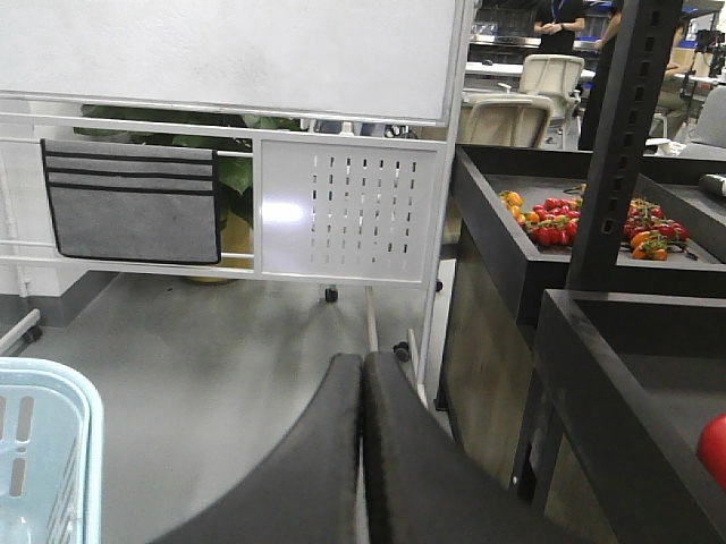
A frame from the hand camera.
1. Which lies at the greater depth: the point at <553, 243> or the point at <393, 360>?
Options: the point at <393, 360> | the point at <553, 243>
the point at <553, 243>
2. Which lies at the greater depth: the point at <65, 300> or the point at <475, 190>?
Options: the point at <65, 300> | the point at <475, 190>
the point at <65, 300>
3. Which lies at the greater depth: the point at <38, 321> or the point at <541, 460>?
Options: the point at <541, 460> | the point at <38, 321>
the point at <38, 321>
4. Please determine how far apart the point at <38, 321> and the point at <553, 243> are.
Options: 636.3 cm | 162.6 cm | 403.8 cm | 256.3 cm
162.6 cm
